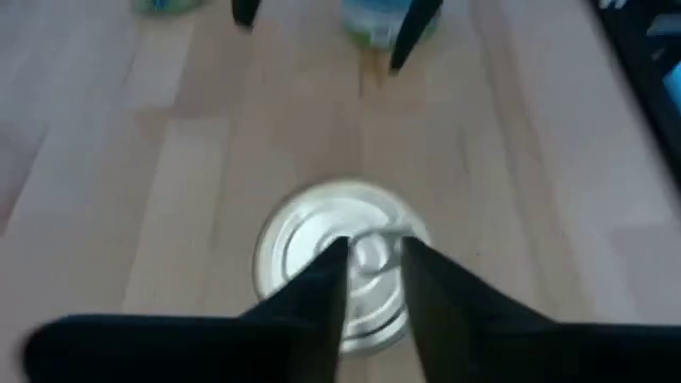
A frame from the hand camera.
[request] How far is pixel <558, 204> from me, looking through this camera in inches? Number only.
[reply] 7.9
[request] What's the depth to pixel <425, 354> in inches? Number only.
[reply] 3.4
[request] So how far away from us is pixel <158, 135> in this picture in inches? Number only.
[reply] 9.6
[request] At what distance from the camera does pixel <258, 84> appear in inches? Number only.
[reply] 10.1
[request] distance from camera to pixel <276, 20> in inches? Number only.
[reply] 11.2
